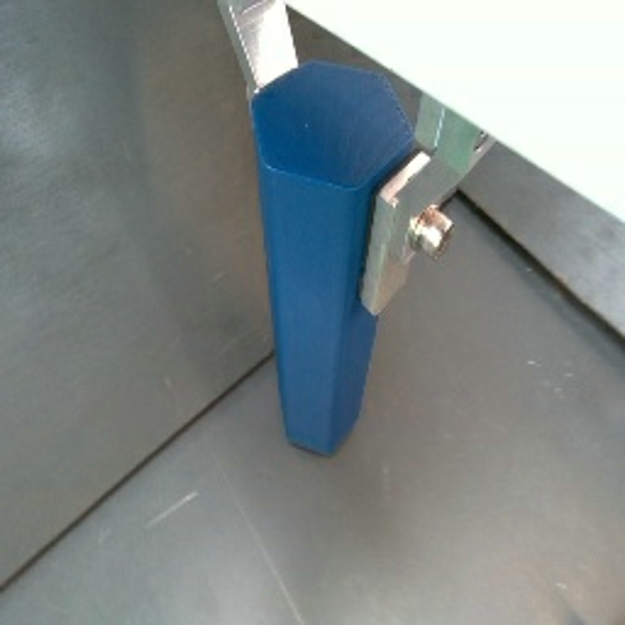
1. Is the surface at 235,264 nearer the camera than the surface at 465,235 is? Answer yes or no.
Yes.
2. Which object lies further away from the lens, the surface at 572,343 or the surface at 225,501?
The surface at 572,343.
3. What's the z-distance of the surface at 487,560 from the camera? Use mm.
207 mm.
4. Am I right that the surface at 299,91 is closer to the camera than the surface at 162,103, or not? Answer yes or no.
Yes.
5. Find the real distance, not the image one, between the surface at 487,560 and the surface at 225,501. Use mm.
147 mm.
6. Estimate the distance that separates the surface at 572,343 and the surface at 235,264. Use mm.
236 mm.
